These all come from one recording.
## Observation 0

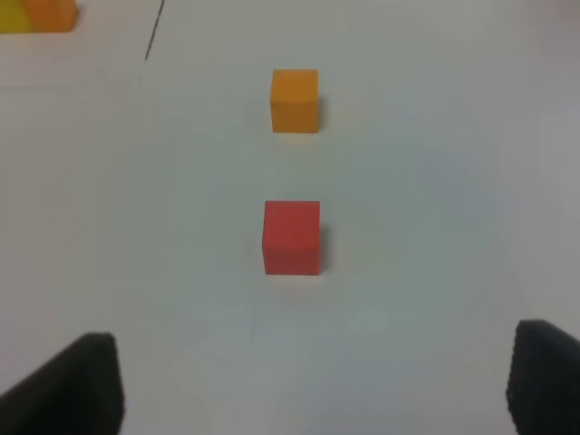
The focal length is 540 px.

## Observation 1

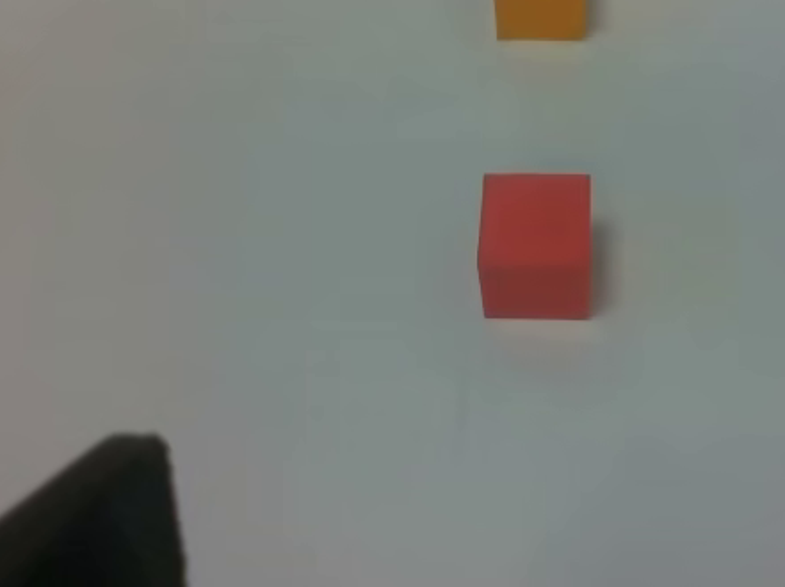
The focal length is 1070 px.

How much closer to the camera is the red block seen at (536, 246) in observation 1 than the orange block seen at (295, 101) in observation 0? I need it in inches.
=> 3.4 in
